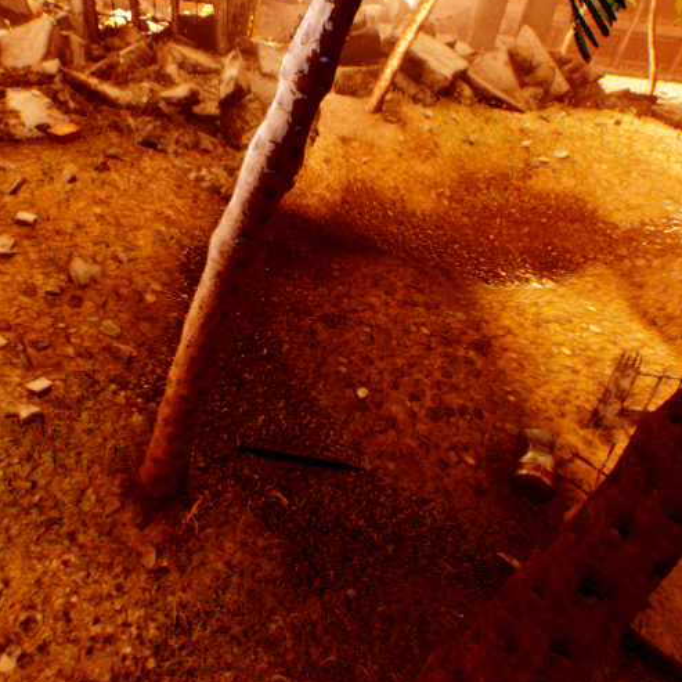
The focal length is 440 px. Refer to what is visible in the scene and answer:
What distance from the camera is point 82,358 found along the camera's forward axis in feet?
18.6

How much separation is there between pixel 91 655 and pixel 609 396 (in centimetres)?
858

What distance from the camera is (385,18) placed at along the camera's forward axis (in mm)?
28121

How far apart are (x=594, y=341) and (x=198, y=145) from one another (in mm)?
10632

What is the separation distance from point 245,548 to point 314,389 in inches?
126

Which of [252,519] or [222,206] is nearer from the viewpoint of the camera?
[252,519]

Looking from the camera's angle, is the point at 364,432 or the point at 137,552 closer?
the point at 137,552

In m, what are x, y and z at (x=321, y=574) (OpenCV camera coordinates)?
(-0.23, 2.52, 4.98)

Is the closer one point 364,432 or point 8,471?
point 8,471

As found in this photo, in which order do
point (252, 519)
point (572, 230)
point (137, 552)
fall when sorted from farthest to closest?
point (572, 230), point (252, 519), point (137, 552)

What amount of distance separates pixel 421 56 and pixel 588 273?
8.68 meters

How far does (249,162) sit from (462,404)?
21.0ft

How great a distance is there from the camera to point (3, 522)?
3954 millimetres

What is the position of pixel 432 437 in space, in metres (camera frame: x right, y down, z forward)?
(1.46, 1.56, 7.50)

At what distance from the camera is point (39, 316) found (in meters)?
5.80

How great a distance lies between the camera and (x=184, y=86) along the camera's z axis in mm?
9767

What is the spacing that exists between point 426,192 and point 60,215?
9.72 metres

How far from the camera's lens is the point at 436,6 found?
67.0 meters

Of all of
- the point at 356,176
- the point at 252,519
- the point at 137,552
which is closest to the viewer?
the point at 137,552

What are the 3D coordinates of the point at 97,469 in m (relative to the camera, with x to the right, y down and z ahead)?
(-2.49, 1.30, 4.43)

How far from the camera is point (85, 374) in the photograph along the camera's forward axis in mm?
5539

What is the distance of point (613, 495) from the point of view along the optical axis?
207 centimetres

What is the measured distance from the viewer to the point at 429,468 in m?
6.95
